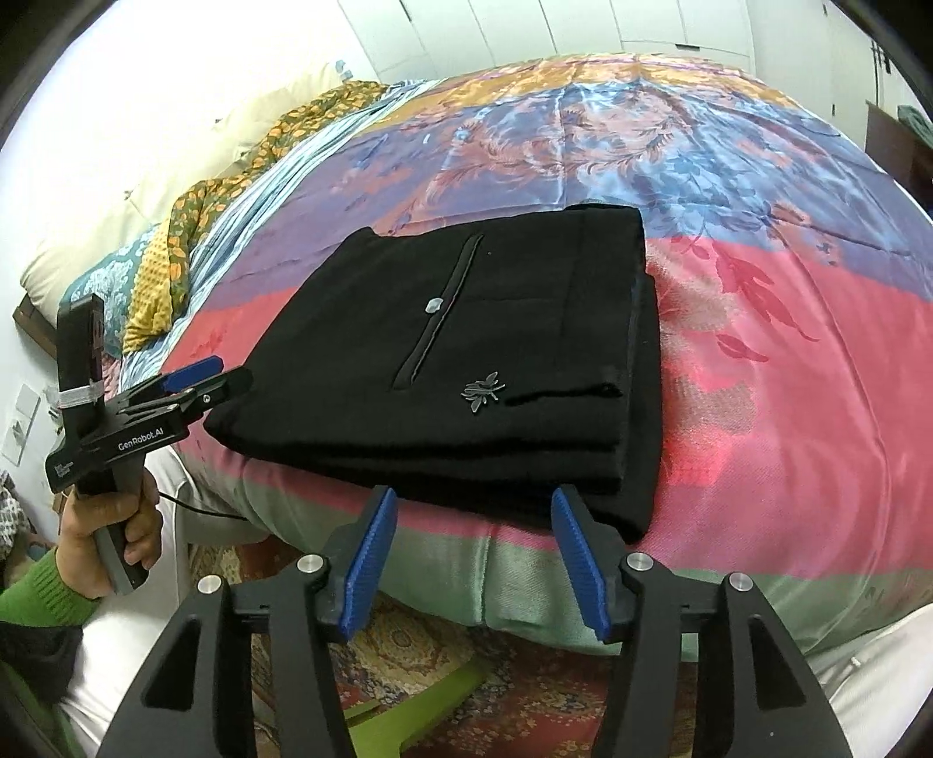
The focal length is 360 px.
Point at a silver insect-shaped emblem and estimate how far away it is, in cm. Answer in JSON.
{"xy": [483, 392], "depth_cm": 15.0}
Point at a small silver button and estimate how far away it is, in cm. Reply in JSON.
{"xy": [433, 304], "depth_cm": 20.0}
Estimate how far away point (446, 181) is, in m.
0.414
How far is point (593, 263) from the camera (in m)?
0.168
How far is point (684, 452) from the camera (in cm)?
14.2
